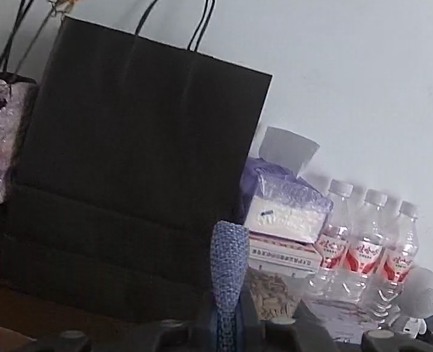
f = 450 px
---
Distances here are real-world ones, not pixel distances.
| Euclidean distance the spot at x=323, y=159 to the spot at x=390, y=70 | 17 cm. |
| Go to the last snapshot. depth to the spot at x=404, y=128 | 65 cm. |
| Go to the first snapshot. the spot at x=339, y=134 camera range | 64 cm. |
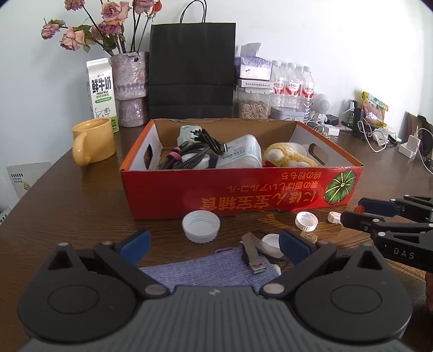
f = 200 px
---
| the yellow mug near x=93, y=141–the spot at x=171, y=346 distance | 41 cm. |
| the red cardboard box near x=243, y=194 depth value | 23 cm. |
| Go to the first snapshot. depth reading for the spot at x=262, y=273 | 53 cm. |
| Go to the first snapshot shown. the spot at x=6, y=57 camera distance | 45 cm. |
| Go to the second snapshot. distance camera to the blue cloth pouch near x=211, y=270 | 18 cm. |
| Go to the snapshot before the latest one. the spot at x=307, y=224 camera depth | 52 cm. |
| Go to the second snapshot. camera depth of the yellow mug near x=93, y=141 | 35 cm. |
